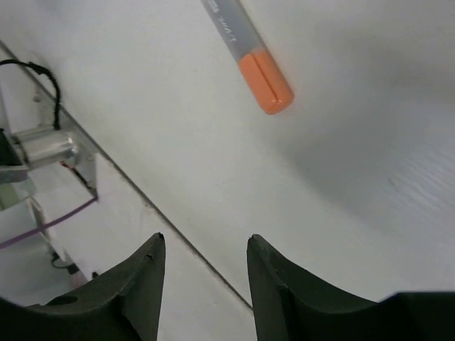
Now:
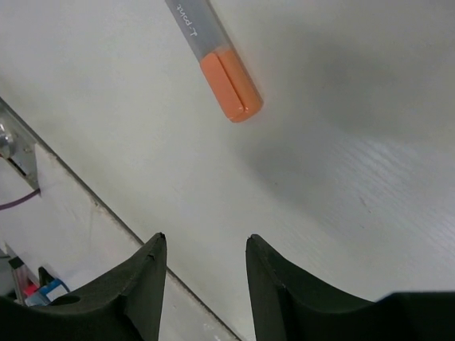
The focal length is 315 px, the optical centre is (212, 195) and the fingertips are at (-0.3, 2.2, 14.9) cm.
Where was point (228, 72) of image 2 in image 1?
[262, 70]
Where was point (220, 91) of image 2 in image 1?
[256, 86]
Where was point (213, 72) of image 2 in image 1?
[250, 71]
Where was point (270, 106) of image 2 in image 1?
[301, 98]
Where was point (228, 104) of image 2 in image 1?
[263, 99]
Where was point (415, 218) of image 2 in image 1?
[443, 193]
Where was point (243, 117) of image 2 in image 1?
[276, 109]
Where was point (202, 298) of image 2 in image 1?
[241, 293]
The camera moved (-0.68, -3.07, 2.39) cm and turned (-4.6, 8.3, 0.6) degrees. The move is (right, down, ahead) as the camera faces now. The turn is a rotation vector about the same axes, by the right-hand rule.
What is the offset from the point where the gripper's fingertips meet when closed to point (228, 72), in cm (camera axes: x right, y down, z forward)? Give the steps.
In image 1: (262, 70)
Lens distortion: small
With the camera's turn undone = (262, 70) rotated by (4.6, -8.3, -0.6) degrees = (215, 41)
Shift in y = 41 − 72 = -31 px
Pixels from centre = 41 − 195 = -154 px
Depth = (focal length × move down − pixels from centre × move ahead) ÷ shift = (315 × (-3.07) − (-154) × 2.39) ÷ (-31) = (-967.05 − (-368.06)) ÷ (-31) = -598.99 ÷ (-31) = 19.3 cm
Right of the camera = (x − centre x) × depth ÷ focal length = (228 − 212) × 19.3 ÷ 315 = 1.0 cm
Down from the camera = (y − centre y) × depth ÷ focal length = (72 − 195) × 19.3 ÷ 315 = -7.5 cm
From the fingertips = (right, down, depth) − fingertips = (1.0, -7.5, 19.3) − (-0.3, 2.2, 14.9) = (1.3, -9.7, 4.4) cm
Is that point where the fingertips would close? no
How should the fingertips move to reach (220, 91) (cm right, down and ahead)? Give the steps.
In image 1: (256, 86)
Lens distortion: small
With the camera's turn undone = (256, 86) rotated by (4.6, -8.3, -0.6) degrees = (209, 58)
Shift in y = 58 − 91 = -33 px
Pixels from centre = 58 − 195 = -137 px
Depth = (focal length × move down − pixels from centre × move ahead) ÷ shift = (315 × (-3.07) − (-137) × 2.39) ÷ (-33) = (-967.05 − (-327.43)) ÷ (-33) = -639.62 ÷ (-33) = 19.4 cm
Right of the camera = (x − centre x) × depth ÷ focal length = (220 − 212) × 19.4 ÷ 315 = 0.5 cm
Down from the camera = (y − centre y) × depth ÷ focal length = (91 − 195) × 19.4 ÷ 315 = -6.4 cm
From the fingertips = (right, down, depth) − fingertips = (0.5, -6.4, 19.4) − (-0.3, 2.2, 14.9) = (0.8, -8.6, 4.5) cm
Is that point where the fingertips would close? no
